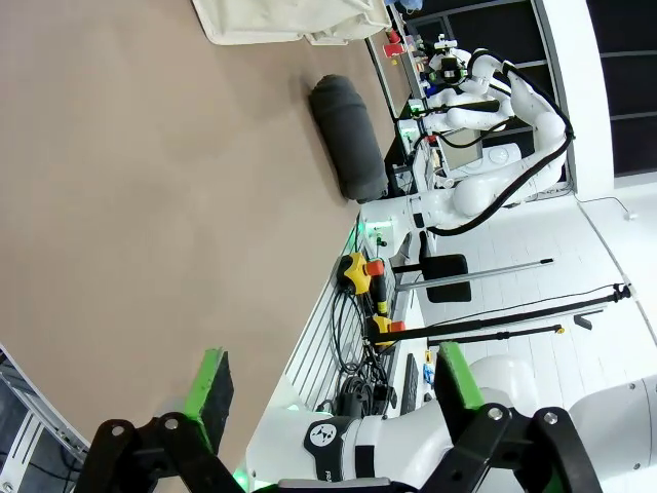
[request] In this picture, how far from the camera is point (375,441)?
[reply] 42.8cm
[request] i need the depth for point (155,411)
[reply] 21.4cm
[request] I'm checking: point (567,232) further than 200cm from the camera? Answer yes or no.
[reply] yes
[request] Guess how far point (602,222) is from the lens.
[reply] 332.9cm
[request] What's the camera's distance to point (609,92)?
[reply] 323.2cm
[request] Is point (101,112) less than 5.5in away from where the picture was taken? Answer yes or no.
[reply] no
